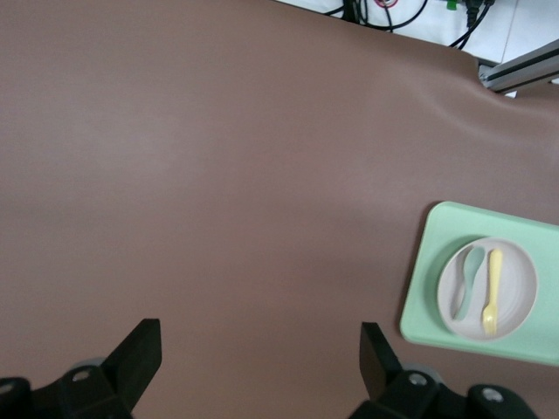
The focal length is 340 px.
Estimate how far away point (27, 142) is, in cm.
52.2
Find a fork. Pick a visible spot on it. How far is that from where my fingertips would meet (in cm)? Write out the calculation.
Where the fingertips would meet: pixel (260, 341), depth ~ 16.4 cm
Fork: pixel (493, 291), depth ~ 62.5 cm
Ahead = object depth - fingertip depth = 62.5 - 16.4 = 46.1 cm
Right of the fingertips ~ 40.3 cm
Down from the fingertips ~ 8.5 cm
Total distance = sqrt(ahead**2 + right**2 + down**2) = sqrt(46.1**2 + 40.3**2 + 8.5**2) = 61.8 cm
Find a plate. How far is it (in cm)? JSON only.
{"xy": [517, 277], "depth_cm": 63.3}
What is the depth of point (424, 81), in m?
0.59
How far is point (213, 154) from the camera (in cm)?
55.7
